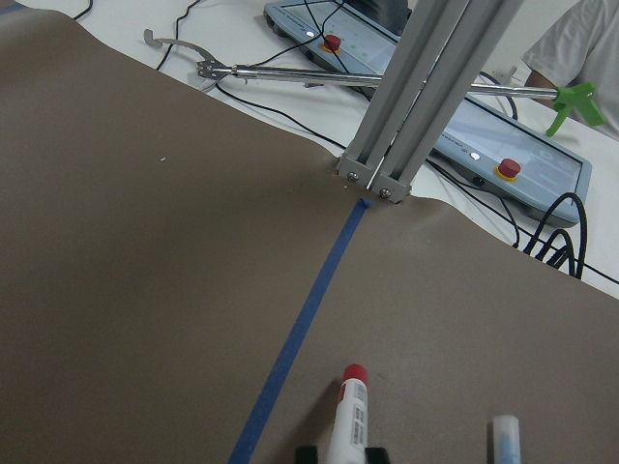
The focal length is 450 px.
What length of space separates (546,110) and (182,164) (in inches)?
34.62

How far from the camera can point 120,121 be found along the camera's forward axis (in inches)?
14.92

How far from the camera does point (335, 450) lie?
180 millimetres

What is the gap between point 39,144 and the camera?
0.335 meters

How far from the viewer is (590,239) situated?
68.4cm

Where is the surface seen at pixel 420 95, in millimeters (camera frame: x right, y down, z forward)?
(85, -106, 344)

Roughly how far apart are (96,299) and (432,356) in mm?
224

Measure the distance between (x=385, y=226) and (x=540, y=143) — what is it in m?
0.532

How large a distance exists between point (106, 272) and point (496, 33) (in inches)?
11.75

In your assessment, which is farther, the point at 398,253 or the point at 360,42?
the point at 360,42

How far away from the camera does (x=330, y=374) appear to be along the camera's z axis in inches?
11.09

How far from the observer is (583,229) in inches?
16.54

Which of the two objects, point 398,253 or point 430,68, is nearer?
point 430,68

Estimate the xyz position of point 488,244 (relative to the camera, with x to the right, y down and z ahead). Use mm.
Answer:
(167, 10, 418)

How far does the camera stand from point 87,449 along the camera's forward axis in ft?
0.709

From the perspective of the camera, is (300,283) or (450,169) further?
(450,169)

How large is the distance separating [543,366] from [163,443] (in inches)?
10.82

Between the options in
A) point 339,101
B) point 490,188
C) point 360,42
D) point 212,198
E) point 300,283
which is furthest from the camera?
point 360,42

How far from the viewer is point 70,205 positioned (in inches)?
12.09

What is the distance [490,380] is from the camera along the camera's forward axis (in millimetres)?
316

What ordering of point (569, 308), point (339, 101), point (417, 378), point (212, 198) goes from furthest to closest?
point (339, 101), point (569, 308), point (212, 198), point (417, 378)

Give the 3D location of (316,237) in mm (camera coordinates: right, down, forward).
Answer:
(6, 3, 358)

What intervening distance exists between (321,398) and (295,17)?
74.2 centimetres
